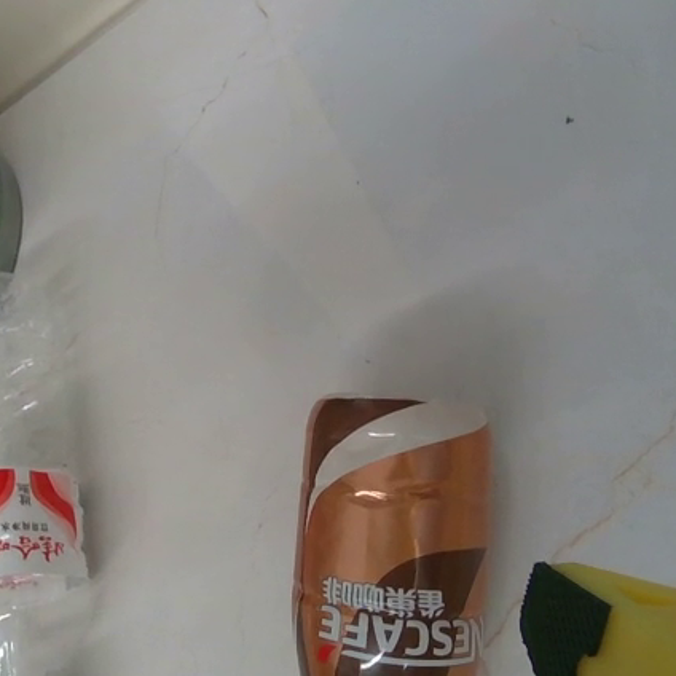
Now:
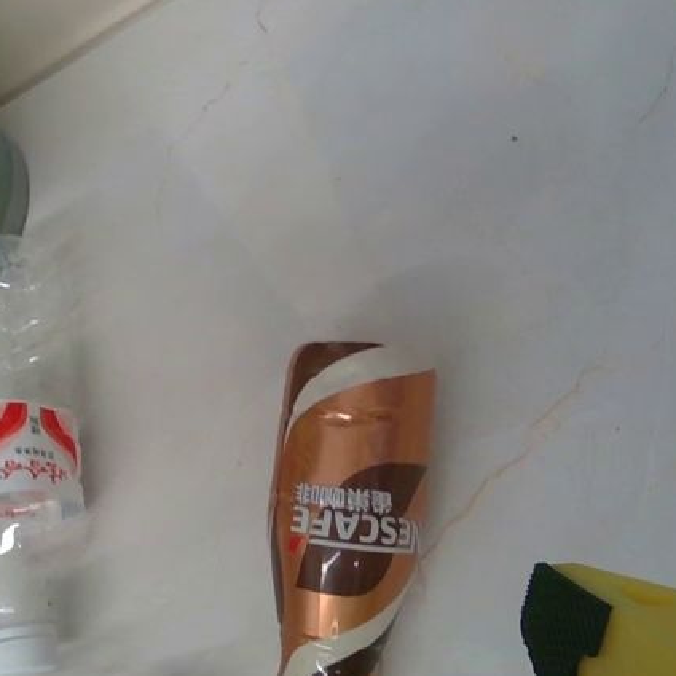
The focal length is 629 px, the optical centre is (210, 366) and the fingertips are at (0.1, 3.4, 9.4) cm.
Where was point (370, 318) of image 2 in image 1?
[405, 349]
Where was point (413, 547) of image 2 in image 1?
[474, 653]
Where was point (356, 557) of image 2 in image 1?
[402, 673]
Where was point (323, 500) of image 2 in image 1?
[357, 601]
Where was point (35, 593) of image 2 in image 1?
out of view
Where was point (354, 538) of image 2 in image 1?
[399, 650]
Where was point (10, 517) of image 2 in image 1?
out of view
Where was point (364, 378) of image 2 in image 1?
[400, 446]
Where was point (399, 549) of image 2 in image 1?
[456, 659]
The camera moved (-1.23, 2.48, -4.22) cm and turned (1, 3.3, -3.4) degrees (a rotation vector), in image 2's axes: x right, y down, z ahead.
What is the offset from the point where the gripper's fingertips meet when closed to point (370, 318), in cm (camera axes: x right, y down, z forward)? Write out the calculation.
In image 1: (405, 349)
Lens distortion: small
Corrected for the turn = (405, 349) rotated by (-1, -3.3, 3.4) degrees = (366, 371)
Shift in y = 371 - 318 = 53 px
Pixels from centre = 371 - 366 = 5 px
Depth = (focal length · move down - pixels from centre · move ahead) / shift = (629 · 2.48 - 5 · (-4.22)) / 53 = (1559.92 - (-21.1)) / 53 = 1581.02 / 53 = 29.8 cm
Right of the camera = (x - centre x) · depth / focal length = (370 - 210) · 29.8 / 629 = 7.6 cm
Down from the camera = (y - centre y) · depth / focal length = (318 - 366) · 29.8 / 629 = -2.3 cm
Offset = (right, down, depth) - fingertips = (7.6, -2.3, 29.8) - (0.1, 3.4, 9.4) = (7.5, -5.7, 20.4) cm
Is that point where the fingertips would close? no
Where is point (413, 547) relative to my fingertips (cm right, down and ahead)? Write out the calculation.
In image 1: (474, 653)
Lens distortion: small
Corrected for the turn = (474, 653) rotated by (-1, -3.3, 3.4) degrees = (417, 674)
Shift in y = 674 - 547 = 127 px
Pixels from centre = 674 - 366 = 308 px
Depth = (focal length · move down - pixels from centre · move ahead) / shift = (629 · 2.48 - 308 · (-4.22)) / 127 = (1559.92 - (-1299.76)) / 127 = 2859.68 / 127 = 22.5 cm
Right of the camera = (x - centre x) · depth / focal length = (413 - 210) · 22.5 / 629 = 7.3 cm
Down from the camera = (y - centre y) · depth / focal length = (547 - 366) · 22.5 / 629 = 6.5 cm
Offset = (right, down, depth) - fingertips = (7.3, 6.5, 22.5) - (0.1, 3.4, 9.4) = (7.2, 3.1, 13.1) cm
Is that point where the fingertips would close? no
